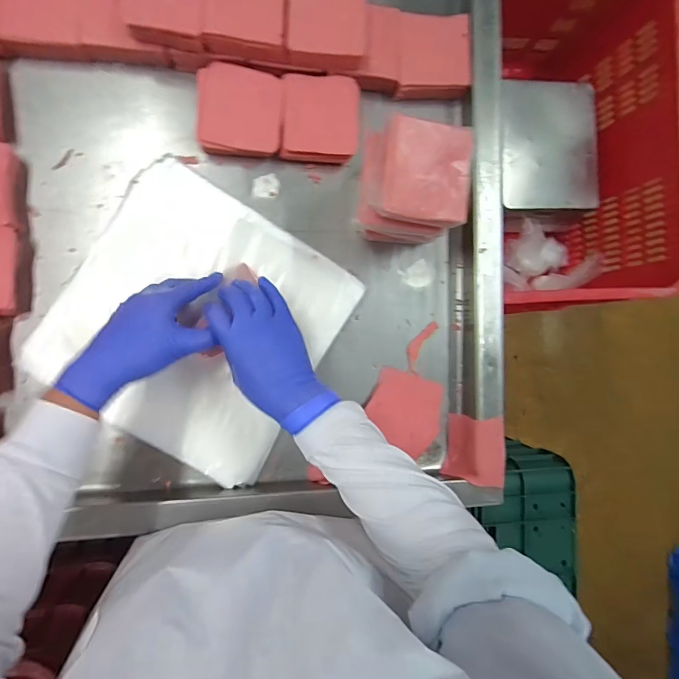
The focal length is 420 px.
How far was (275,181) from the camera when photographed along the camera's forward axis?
1.763 feet

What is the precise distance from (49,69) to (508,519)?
1.037 meters

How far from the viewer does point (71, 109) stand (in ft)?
1.632

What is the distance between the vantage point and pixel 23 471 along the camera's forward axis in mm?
315

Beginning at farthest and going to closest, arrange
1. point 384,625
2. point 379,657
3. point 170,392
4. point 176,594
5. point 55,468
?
point 170,392 → point 55,468 → point 176,594 → point 384,625 → point 379,657

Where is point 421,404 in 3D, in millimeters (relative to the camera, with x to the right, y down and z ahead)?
(106, 84, 549)

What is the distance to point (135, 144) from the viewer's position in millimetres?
522

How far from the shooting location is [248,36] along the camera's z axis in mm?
474

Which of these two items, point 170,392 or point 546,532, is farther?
point 546,532

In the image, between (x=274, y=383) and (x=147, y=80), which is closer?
(x=274, y=383)

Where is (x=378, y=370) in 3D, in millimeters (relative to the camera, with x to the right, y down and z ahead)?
(51, 40, 550)

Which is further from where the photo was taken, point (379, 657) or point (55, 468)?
point (55, 468)

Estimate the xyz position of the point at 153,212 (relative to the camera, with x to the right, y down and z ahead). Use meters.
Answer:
(-0.219, -0.149, 0.497)

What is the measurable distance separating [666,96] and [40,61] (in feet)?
2.950

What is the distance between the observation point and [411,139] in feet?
1.336

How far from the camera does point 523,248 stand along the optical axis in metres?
0.796

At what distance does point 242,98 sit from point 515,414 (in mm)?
1662

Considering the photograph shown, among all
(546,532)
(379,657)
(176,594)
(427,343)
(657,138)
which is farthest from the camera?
(546,532)

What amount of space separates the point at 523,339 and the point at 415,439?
4.489 feet

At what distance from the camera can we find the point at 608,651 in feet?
5.266

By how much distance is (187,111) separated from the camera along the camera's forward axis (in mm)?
536

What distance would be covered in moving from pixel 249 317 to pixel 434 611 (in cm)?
29.0

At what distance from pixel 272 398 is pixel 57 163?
1.260 ft
